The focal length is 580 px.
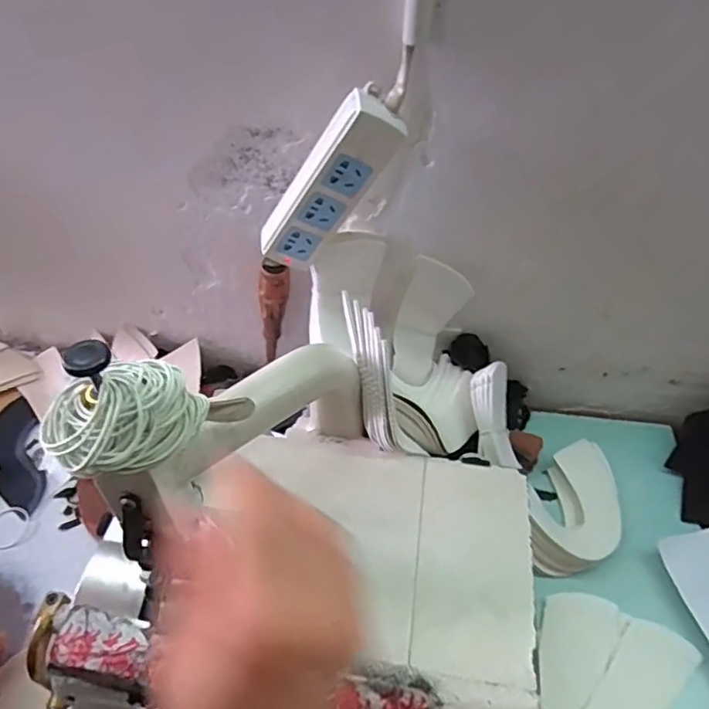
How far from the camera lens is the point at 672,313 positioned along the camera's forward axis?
599 mm

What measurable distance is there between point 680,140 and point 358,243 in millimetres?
285

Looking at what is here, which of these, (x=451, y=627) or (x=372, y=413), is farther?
(x=372, y=413)

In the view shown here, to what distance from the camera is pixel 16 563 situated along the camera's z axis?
600 mm

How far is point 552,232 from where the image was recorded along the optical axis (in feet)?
1.800

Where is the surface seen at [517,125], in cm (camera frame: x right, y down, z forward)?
(13.7, -19.2, 48.4)

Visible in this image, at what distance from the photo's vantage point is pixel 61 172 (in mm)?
564

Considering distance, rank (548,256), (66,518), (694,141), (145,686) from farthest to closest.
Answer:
(66,518), (548,256), (694,141), (145,686)

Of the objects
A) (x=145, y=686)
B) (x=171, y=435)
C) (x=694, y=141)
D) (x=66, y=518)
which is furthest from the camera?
(x=66, y=518)

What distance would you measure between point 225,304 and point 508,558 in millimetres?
427

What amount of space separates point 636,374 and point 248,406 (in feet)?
1.603

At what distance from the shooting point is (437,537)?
46.5 cm

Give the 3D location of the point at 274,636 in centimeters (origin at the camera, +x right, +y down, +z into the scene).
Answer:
(-2.9, 10.3, 21.2)

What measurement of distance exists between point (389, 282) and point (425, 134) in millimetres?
162

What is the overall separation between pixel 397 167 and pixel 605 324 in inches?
11.47

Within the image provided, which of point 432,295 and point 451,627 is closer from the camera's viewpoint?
point 451,627

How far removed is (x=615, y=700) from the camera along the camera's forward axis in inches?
19.94

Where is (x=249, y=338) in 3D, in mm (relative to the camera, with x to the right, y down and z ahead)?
(-133, -20, 737)

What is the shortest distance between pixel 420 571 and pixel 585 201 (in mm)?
354

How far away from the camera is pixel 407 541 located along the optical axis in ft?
1.504

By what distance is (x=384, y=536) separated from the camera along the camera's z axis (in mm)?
454

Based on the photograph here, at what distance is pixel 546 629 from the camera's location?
0.548m

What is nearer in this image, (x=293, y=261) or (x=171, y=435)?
(x=171, y=435)
